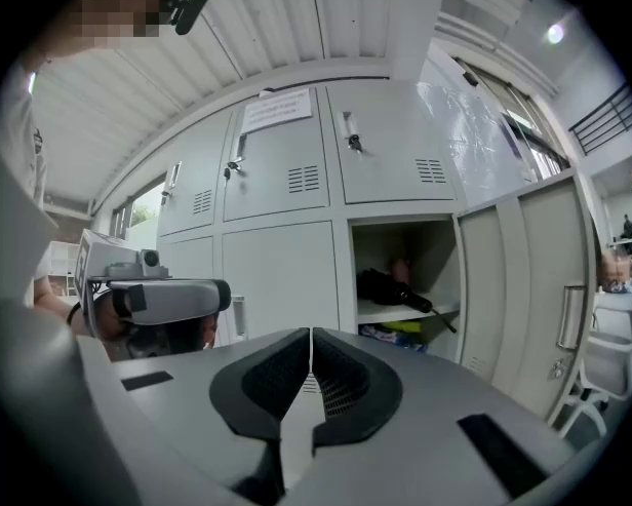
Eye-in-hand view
**How far back from the lens is the spot at (394, 289)? Say it as you would aloud.**
Three hundred ninety millimetres.

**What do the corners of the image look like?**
The corners are dark, with black vignetting from the wide-angle lens.

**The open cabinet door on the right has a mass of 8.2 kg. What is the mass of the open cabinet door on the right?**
Its mass is 8.2 kg.

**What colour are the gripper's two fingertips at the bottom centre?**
They are black.

**Depth to the open locker at (401, 243), please. Say it as you would aloud.**
Six hundred thirty-nine millimetres.

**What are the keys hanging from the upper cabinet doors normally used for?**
They are used for locking and unlocking the doors.

